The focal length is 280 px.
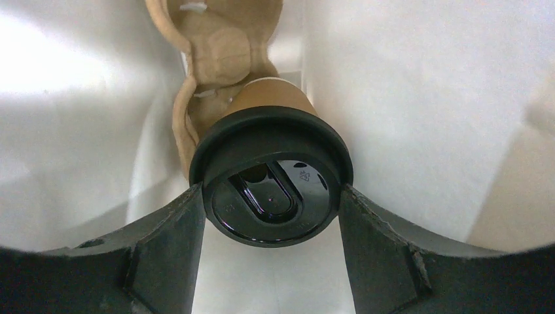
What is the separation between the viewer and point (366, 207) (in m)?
0.11

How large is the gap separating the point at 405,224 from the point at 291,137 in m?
0.06

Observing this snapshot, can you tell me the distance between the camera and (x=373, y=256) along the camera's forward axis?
9.4 cm

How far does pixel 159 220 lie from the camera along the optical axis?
94mm

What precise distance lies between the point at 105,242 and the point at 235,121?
8.1cm

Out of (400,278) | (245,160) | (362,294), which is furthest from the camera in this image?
(245,160)

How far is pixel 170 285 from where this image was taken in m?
0.09

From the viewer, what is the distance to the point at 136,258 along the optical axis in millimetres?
69

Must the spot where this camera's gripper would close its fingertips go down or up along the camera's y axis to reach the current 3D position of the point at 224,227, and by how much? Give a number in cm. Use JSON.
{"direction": "down", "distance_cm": 1.9}

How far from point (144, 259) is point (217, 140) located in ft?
0.26

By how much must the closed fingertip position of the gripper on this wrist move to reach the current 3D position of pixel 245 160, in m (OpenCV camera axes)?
(-0.012, -0.016, -0.022)

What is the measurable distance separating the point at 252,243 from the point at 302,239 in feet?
0.09

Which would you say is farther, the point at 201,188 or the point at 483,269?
the point at 201,188

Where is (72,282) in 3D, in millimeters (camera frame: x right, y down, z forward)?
(-37, 22, 50)

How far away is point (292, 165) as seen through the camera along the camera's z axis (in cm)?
13.8

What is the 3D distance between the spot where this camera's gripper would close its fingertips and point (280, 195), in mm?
7

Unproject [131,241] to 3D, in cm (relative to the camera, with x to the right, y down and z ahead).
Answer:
(-3.8, 2.2, 7.4)

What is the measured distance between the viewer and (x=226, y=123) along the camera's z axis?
0.14 m

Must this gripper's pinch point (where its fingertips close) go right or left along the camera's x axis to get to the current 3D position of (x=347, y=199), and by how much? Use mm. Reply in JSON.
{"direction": "right", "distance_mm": 33}

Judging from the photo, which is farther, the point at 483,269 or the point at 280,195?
the point at 280,195

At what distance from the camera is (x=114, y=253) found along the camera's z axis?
0.201 ft

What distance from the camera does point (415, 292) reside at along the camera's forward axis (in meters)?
0.07

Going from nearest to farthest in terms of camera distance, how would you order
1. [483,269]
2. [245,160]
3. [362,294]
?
[483,269], [362,294], [245,160]

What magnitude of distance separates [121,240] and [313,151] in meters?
0.09

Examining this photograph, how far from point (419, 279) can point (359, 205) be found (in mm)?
48

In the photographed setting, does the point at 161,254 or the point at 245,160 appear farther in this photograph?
the point at 245,160

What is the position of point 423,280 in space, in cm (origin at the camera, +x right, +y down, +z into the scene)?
(3.3, 2.7, 6.2)
